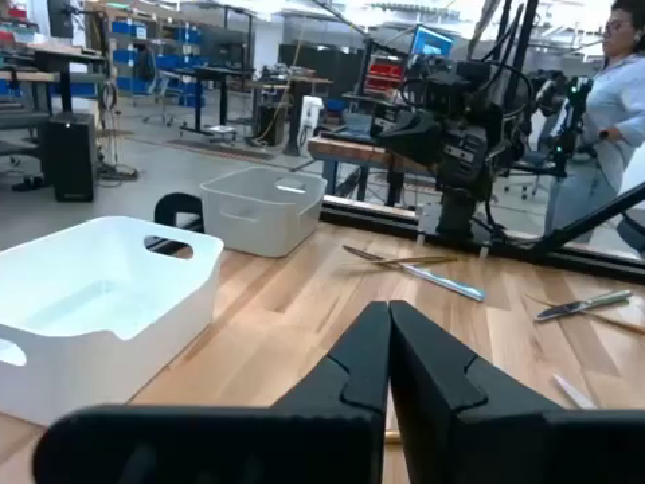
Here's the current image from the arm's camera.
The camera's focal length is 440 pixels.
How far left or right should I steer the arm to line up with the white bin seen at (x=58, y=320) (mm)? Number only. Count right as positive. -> -278
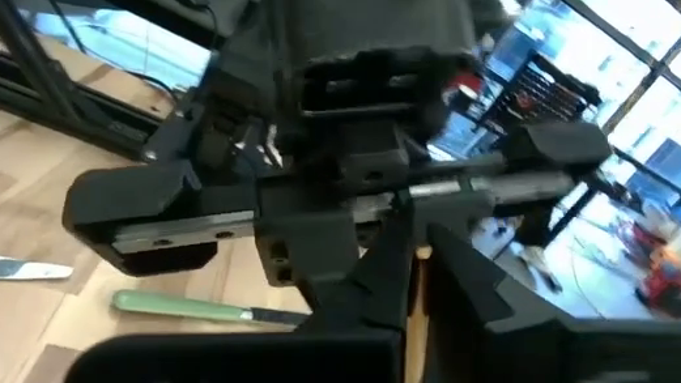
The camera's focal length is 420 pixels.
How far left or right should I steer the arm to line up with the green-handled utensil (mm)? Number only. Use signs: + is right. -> -192
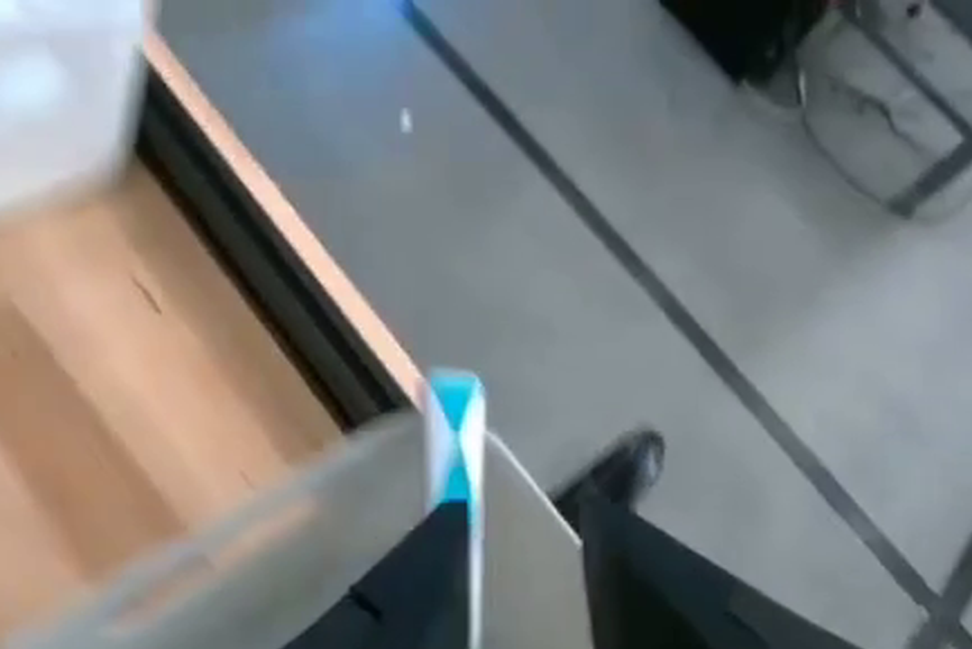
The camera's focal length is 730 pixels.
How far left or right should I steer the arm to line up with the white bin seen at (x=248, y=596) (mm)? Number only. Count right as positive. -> -76
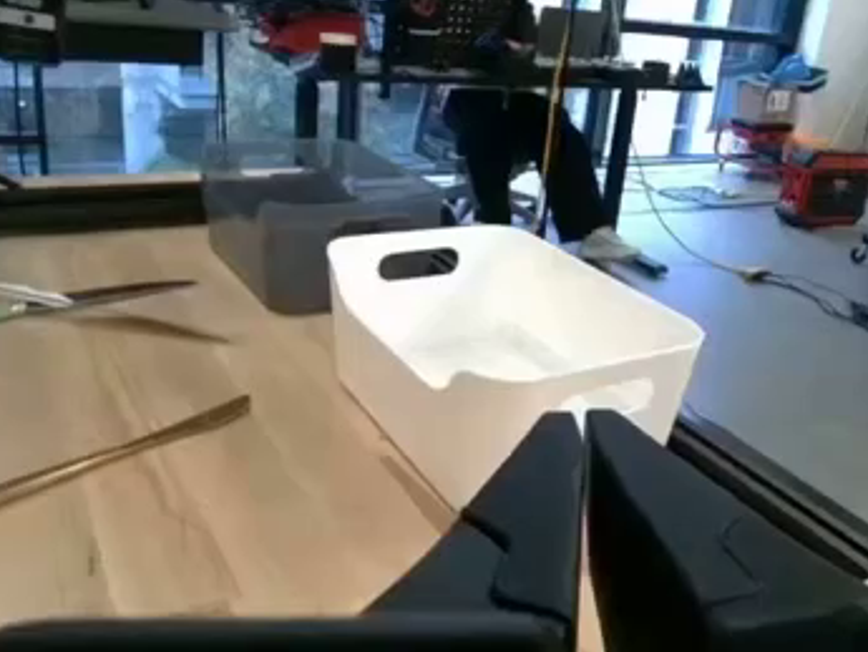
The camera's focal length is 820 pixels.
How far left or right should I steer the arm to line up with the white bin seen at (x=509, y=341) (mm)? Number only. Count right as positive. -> -11
